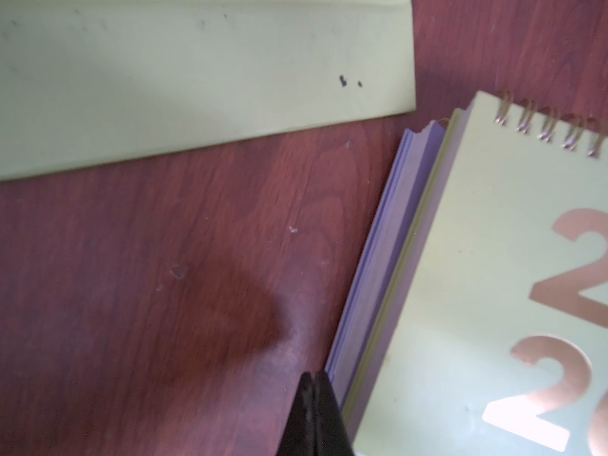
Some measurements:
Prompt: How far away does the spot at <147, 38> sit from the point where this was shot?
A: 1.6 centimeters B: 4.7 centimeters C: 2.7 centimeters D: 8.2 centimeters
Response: D

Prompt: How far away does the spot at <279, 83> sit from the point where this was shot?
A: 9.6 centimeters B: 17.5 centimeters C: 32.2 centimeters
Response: A

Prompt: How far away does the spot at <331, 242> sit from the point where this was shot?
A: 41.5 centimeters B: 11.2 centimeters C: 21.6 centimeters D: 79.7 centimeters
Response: B

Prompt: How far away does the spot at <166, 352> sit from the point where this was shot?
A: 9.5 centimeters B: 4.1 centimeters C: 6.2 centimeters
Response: A

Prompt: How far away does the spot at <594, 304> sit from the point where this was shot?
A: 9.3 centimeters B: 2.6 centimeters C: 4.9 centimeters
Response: A

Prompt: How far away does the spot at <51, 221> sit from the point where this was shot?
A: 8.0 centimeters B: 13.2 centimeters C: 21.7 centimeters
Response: A

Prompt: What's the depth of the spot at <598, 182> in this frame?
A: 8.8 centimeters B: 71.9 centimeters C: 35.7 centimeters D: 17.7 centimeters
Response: A

